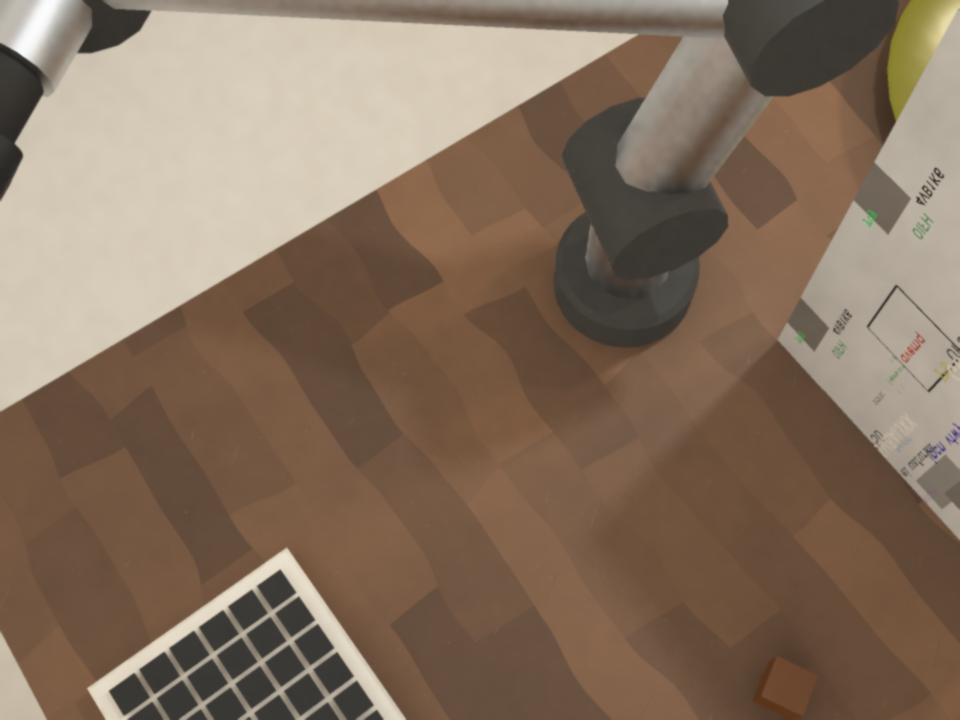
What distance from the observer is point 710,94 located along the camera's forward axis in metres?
0.542

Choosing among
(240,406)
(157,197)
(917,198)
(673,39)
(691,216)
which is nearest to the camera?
(917,198)

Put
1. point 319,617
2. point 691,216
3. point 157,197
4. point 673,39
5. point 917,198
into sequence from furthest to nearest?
point 157,197, point 673,39, point 319,617, point 691,216, point 917,198

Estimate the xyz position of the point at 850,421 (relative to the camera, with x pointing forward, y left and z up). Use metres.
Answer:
(0.713, -0.223, -0.037)

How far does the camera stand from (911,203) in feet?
1.770

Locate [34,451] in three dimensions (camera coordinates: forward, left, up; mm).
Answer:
(712, 268, -55)

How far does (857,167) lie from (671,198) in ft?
0.785

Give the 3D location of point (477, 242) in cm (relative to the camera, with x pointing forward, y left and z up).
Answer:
(76.3, 0.2, 7.6)

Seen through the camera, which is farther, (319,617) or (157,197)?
(157,197)

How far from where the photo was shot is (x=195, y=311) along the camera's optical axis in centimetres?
74.7

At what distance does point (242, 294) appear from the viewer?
29.56 inches

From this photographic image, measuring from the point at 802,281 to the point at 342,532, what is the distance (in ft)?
1.071

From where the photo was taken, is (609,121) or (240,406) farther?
(240,406)

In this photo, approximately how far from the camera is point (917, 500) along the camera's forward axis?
27.30 inches

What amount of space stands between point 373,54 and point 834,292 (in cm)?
122.1

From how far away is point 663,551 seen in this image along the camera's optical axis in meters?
0.684

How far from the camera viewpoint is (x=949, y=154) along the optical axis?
1.634ft

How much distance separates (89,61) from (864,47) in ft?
4.805

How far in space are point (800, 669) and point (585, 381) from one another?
0.207 meters

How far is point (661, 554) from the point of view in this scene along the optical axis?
68.3 centimetres

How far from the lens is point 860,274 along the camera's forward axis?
610mm

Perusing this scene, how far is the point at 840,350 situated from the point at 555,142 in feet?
0.785
